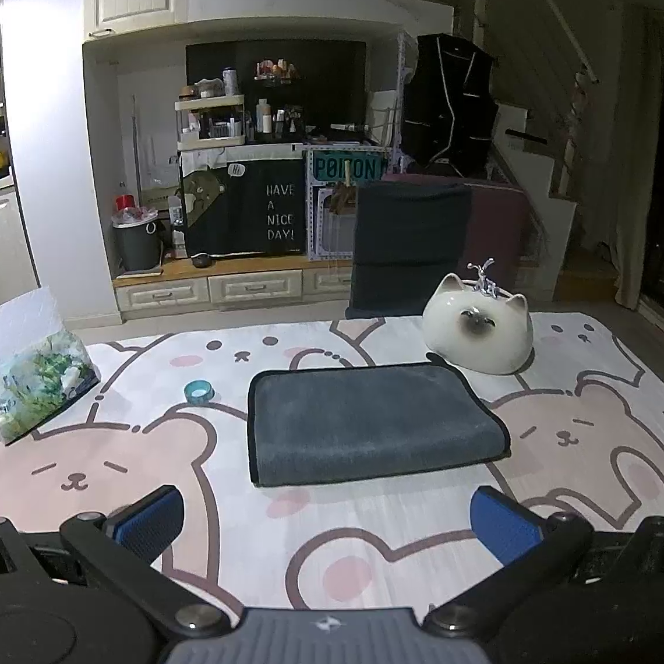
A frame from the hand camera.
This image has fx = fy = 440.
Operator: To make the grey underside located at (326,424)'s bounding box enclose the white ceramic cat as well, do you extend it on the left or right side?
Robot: right
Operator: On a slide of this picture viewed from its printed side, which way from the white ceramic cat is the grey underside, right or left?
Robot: left
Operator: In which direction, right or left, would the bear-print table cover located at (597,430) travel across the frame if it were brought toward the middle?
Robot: left
